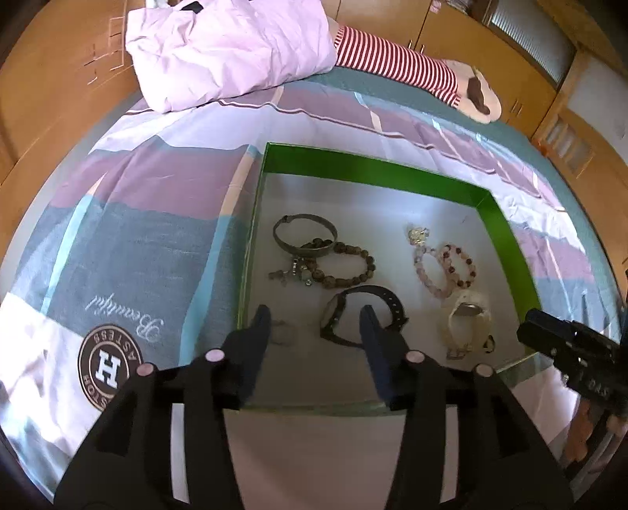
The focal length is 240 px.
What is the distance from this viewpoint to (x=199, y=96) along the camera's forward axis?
0.330 m

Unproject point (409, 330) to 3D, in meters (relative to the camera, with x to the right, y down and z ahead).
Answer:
(0.089, 0.070, 0.206)

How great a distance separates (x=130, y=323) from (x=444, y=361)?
0.289 m

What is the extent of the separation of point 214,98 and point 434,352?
0.515 metres

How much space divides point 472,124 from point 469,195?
0.656 metres

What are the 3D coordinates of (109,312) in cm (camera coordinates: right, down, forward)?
(-18.7, 5.4, 15.7)

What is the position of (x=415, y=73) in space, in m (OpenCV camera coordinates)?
(0.384, -0.682, 0.660)

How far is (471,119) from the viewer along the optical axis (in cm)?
66.7

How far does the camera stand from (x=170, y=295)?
0.598ft

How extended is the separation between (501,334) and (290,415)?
0.805 feet

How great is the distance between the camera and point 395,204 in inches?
10.48

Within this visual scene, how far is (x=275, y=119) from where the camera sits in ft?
1.167

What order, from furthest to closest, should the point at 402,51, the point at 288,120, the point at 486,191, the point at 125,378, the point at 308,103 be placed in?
1. the point at 402,51
2. the point at 308,103
3. the point at 288,120
4. the point at 486,191
5. the point at 125,378

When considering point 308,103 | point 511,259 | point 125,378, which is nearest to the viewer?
point 125,378

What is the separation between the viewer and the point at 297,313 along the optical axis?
19.7cm

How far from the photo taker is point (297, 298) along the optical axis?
0.204 meters

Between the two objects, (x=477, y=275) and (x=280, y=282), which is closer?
(x=280, y=282)

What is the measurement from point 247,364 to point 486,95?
45.35 inches

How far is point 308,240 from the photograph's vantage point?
237 mm

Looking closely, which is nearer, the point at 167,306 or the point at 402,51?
the point at 167,306

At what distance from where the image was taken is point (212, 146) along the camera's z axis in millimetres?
294

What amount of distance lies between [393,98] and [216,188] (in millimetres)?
577

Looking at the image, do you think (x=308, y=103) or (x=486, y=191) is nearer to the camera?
(x=486, y=191)
